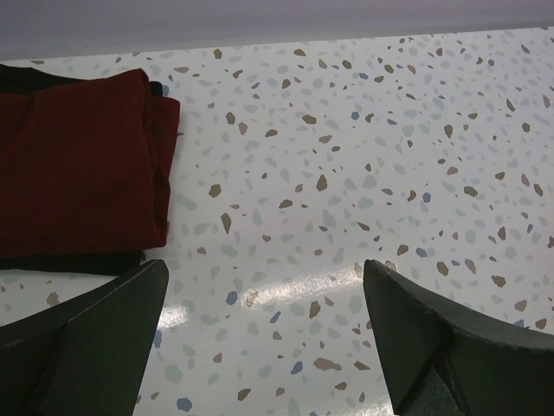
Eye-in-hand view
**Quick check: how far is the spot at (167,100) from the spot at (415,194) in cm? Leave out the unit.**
35.2

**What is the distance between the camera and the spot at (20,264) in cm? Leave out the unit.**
34.6

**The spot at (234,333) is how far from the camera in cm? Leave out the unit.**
36.9

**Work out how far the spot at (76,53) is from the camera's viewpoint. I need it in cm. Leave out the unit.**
47.9

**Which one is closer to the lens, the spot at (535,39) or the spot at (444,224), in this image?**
spot at (444,224)

